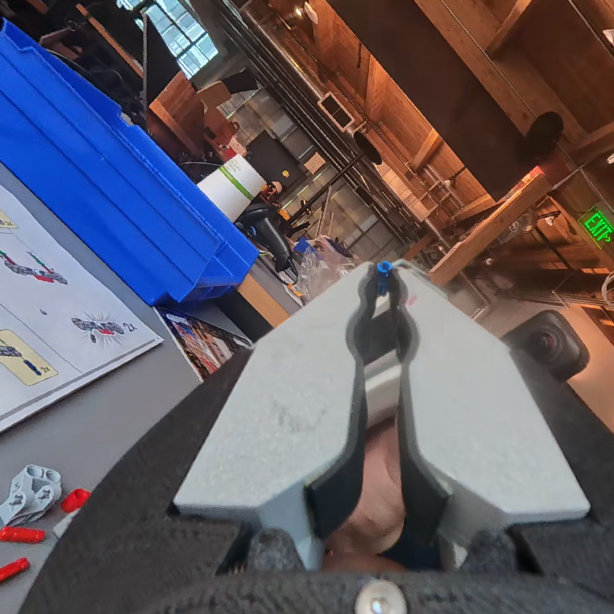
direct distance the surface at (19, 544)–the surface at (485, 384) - 0.201 m
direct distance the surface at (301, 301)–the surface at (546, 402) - 0.795 m
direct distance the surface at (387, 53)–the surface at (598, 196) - 2.421 m
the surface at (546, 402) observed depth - 0.075 m
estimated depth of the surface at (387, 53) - 3.983 m
